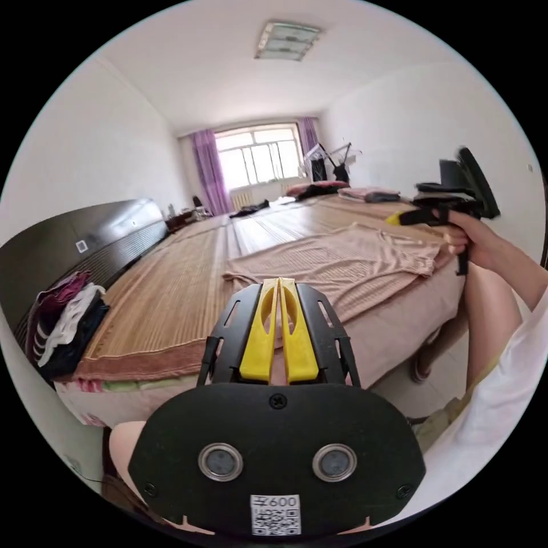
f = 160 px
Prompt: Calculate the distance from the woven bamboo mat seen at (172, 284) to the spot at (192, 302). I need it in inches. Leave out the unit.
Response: 9.0

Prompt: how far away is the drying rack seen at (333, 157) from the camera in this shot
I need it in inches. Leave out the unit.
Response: 118.2

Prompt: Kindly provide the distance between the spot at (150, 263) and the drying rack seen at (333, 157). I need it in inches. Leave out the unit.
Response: 159.2

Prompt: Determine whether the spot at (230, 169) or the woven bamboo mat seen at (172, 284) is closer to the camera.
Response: woven bamboo mat seen at (172, 284)

